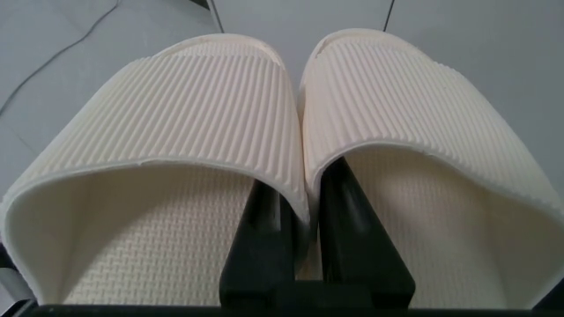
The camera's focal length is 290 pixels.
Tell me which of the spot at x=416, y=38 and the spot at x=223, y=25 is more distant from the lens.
The spot at x=223, y=25 sits farther back.
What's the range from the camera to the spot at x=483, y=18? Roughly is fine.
Depth: 13 inches.
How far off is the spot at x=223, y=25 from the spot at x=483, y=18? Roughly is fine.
roughly 20 inches
